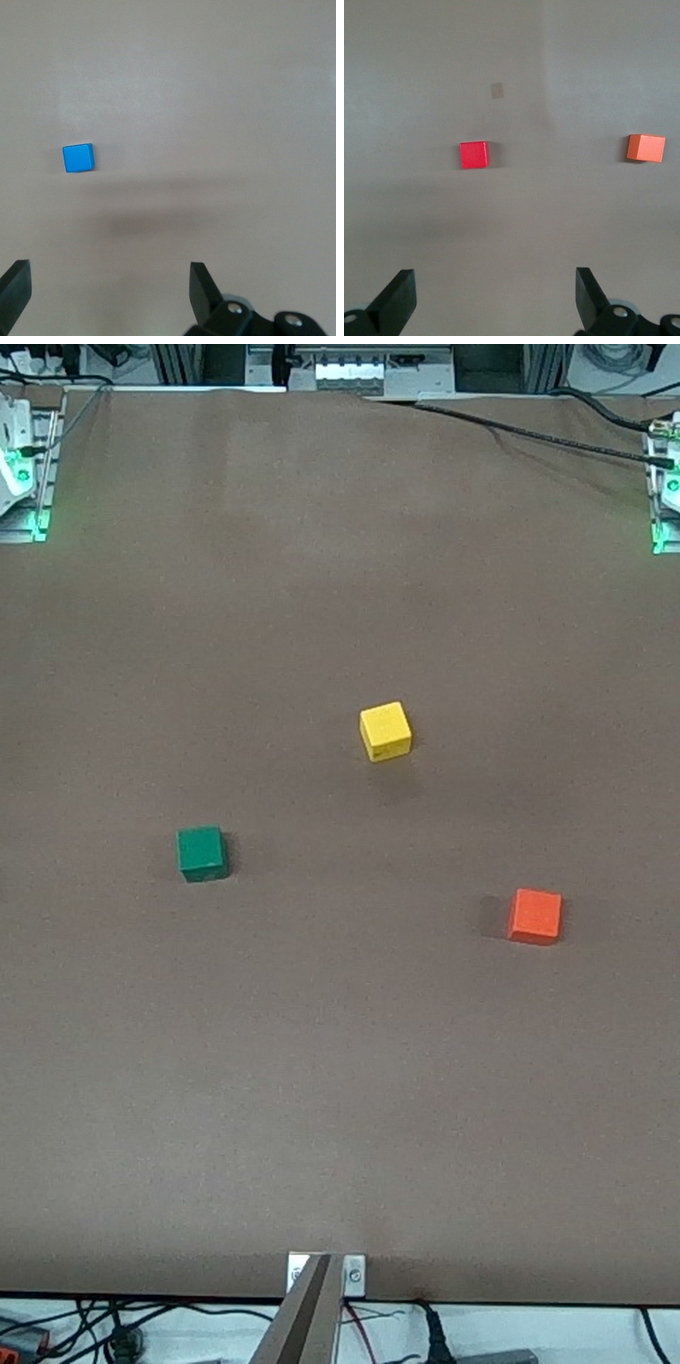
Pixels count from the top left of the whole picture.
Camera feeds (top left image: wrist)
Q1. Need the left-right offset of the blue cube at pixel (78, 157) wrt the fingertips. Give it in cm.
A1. Left: 8.6 cm

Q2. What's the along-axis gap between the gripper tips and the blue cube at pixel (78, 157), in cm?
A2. 35.9 cm

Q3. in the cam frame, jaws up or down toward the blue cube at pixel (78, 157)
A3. Up

